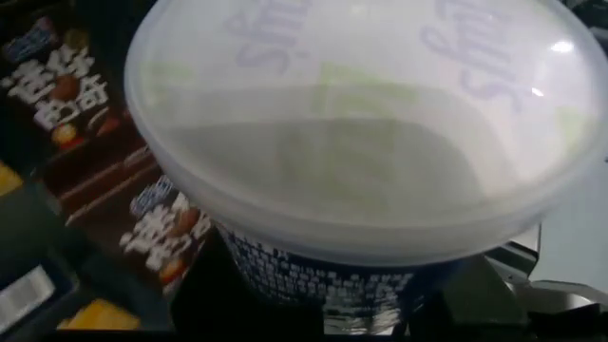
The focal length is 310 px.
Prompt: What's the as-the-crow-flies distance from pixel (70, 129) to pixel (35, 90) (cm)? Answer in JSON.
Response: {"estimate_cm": 5.5}

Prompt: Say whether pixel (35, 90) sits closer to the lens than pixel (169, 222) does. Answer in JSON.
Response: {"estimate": false}

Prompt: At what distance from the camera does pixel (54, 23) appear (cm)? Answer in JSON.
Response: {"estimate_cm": 27.1}

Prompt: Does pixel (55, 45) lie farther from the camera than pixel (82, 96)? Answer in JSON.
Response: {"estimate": false}

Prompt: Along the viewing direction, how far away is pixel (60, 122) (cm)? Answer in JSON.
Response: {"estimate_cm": 32.0}

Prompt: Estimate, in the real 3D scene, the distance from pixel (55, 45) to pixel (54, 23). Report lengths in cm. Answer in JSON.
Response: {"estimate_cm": 1.9}

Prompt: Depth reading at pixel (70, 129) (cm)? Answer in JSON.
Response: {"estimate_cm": 33.3}

